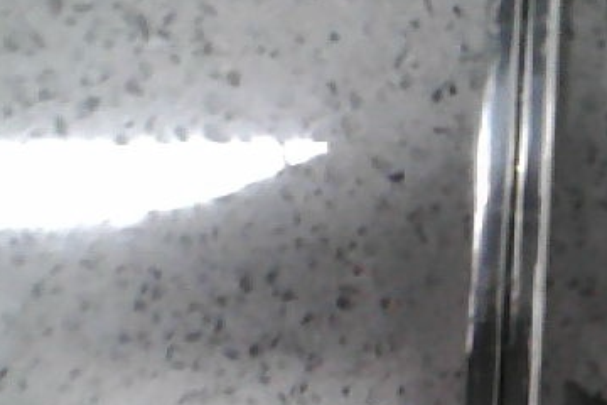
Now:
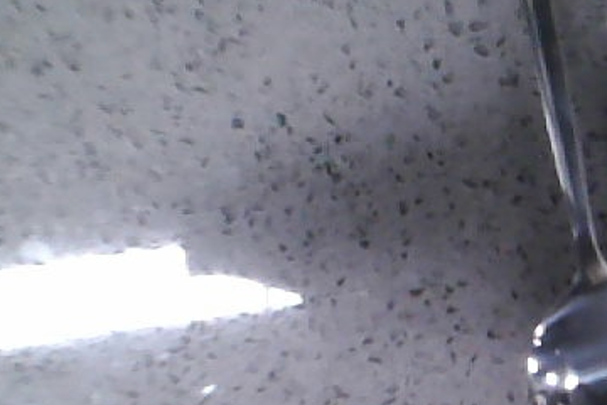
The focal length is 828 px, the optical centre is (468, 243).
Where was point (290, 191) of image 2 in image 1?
out of view
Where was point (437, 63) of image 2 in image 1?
out of view
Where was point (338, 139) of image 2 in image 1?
out of view
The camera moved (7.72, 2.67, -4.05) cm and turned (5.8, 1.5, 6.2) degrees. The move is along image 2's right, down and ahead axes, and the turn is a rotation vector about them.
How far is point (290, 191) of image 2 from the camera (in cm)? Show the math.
In image 1: out of view, so can't triangulate
Depth: about 17.7 cm
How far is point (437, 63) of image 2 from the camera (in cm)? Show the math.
In image 1: out of view, so can't triangulate
Depth: about 17.6 cm
